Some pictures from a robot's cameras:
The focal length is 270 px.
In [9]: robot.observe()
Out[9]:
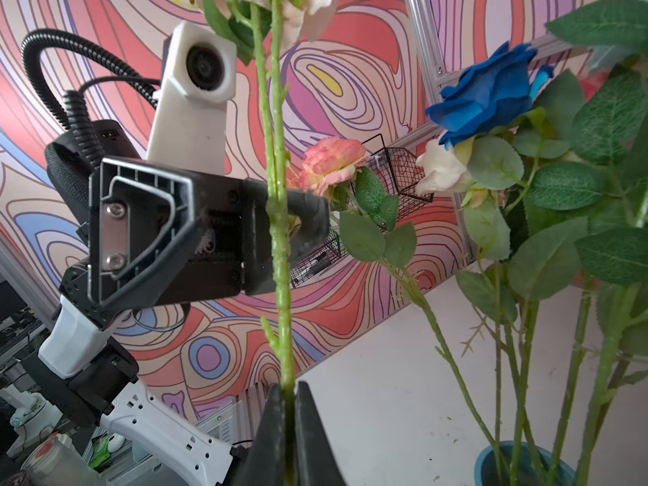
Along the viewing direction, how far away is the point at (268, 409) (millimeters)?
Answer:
~77 mm
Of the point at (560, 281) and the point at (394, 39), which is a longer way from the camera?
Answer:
The point at (394, 39)
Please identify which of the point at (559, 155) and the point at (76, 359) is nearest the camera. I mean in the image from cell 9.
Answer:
The point at (559, 155)
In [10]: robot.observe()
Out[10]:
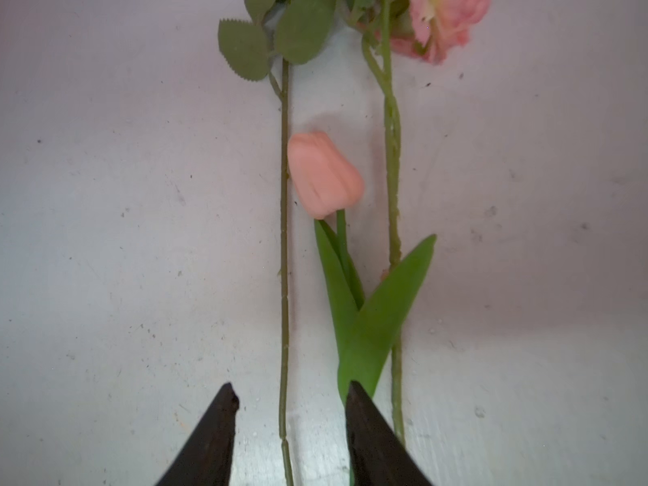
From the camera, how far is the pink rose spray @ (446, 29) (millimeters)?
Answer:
~154 mm
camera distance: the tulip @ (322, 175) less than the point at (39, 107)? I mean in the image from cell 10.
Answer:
Yes
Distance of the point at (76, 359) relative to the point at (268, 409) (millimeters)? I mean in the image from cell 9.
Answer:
~377 mm
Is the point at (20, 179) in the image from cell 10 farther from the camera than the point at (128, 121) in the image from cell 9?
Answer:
No
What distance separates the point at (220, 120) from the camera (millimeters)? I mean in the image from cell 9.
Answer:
~168 mm
